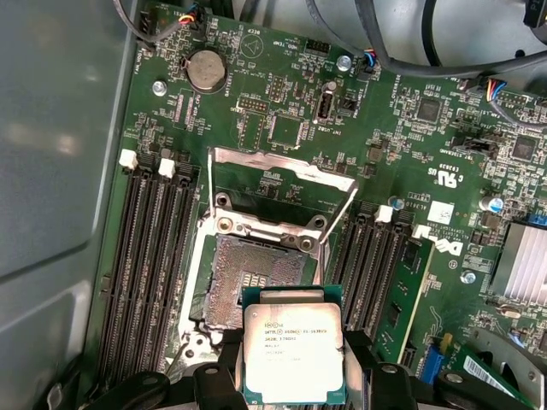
> Quick sanity check: the point at (385,233) more than 3 in out from the camera? (yes/no)
yes
> Quick sanity check: the thin silver frame cpu cover seen at (273,162) more than 20 in out from the camera? (yes/no)
no
> Quick sanity check: the point at (297,135) more than 5 in out from the camera? (yes/no)
yes
> Quick sanity check: the flat square silver-topped cpu seen at (293,350) more than 7 in out from the camera? (yes/no)
no
> Quick sanity check: the point at (395,86) more than 10 in out from the camera? (yes/no)
no
> Quick sanity check: the point at (78,66) more than 11 in out from the camera? (yes/no)
no
> please estimate depth for the point at (373,171)
7.4 in
